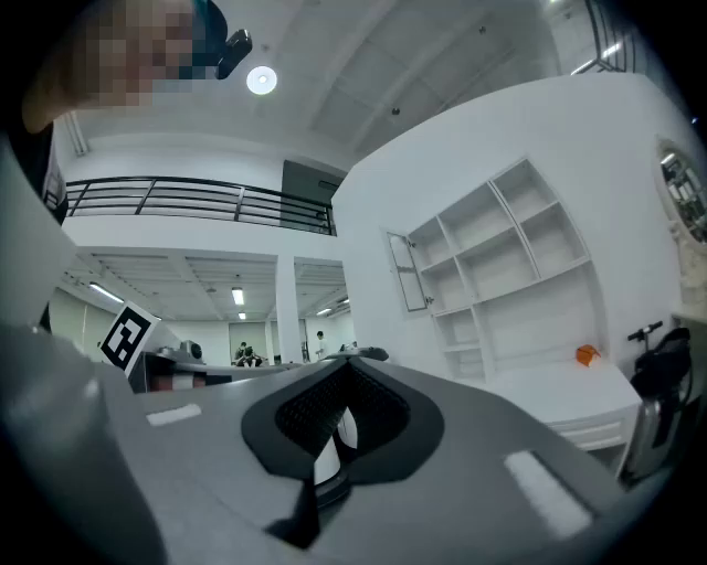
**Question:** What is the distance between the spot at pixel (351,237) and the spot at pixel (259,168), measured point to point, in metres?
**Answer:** 2.43 metres

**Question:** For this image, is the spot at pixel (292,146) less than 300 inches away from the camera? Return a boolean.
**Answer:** True

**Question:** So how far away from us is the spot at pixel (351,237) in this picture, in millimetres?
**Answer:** 2269 millimetres

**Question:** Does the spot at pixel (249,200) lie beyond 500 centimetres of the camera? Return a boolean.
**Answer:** False

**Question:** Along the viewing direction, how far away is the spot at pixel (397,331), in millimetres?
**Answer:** 1580 millimetres

